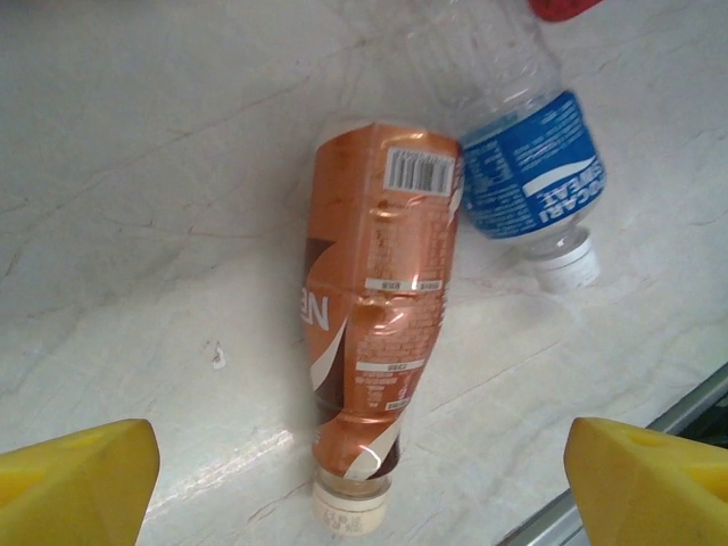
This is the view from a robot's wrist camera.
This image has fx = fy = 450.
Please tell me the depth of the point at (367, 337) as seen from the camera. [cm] about 15.8 cm
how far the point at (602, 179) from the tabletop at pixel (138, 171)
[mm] about 193 mm
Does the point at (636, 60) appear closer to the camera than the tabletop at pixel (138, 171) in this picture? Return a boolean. false
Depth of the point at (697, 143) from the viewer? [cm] about 33.4 cm
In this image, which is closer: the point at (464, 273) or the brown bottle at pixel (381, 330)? the brown bottle at pixel (381, 330)
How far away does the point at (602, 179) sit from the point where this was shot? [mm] about 194 mm
